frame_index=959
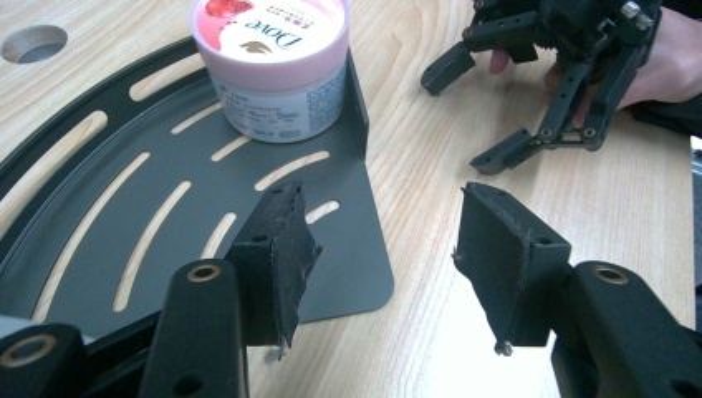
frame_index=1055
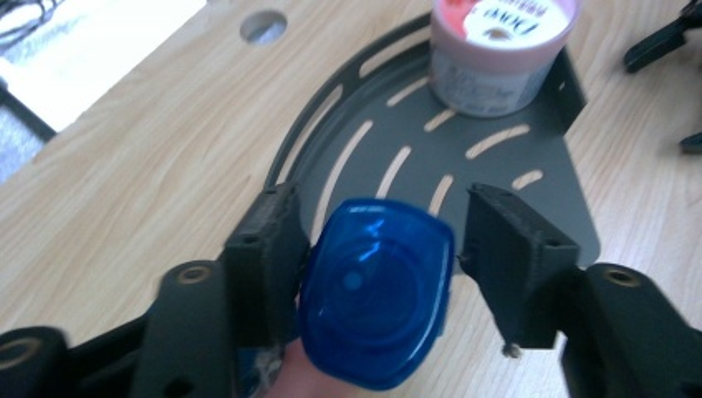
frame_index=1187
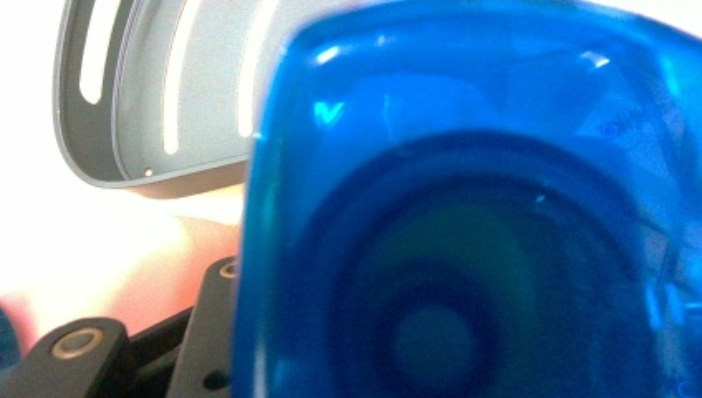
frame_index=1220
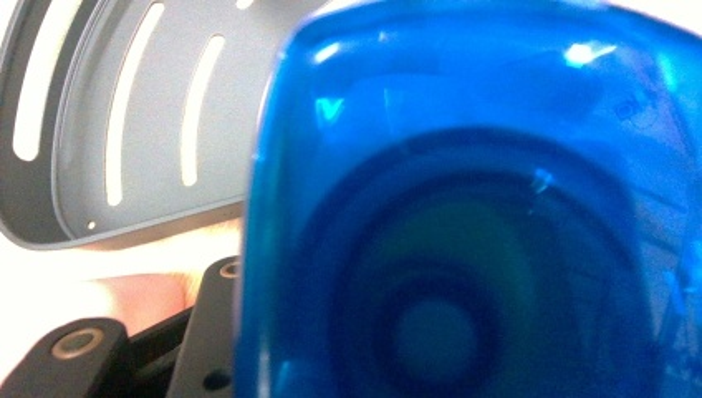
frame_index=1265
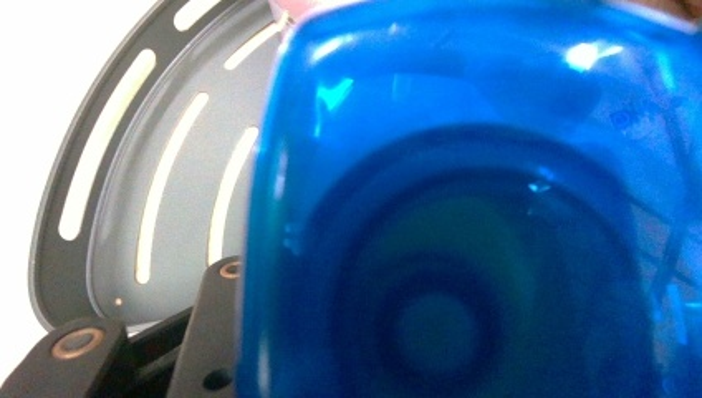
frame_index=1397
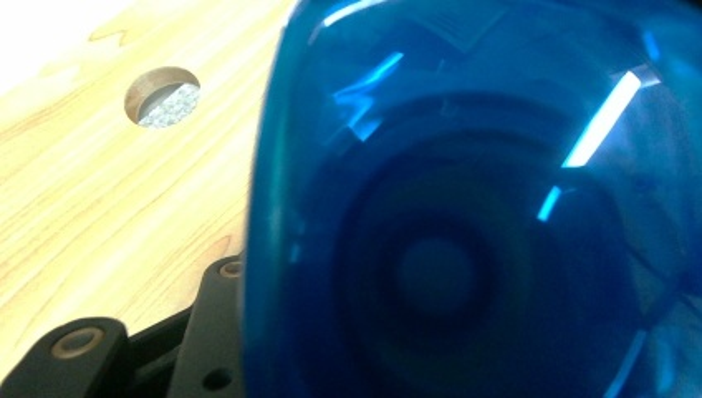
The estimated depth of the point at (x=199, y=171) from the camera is 21.5 cm.
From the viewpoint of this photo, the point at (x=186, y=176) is 21.4 cm away.
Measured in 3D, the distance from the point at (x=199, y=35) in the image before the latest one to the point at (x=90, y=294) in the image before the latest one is 16.4 cm.
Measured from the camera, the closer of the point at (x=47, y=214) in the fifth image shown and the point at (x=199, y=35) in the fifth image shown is the point at (x=47, y=214) in the fifth image shown.
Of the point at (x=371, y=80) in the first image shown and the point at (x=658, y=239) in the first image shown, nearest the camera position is the point at (x=658, y=239) in the first image shown.
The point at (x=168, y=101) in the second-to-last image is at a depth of 22.0 cm.
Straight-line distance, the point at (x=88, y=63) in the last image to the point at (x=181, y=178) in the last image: 11.9 cm.
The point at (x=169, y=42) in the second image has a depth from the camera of 37.1 cm.
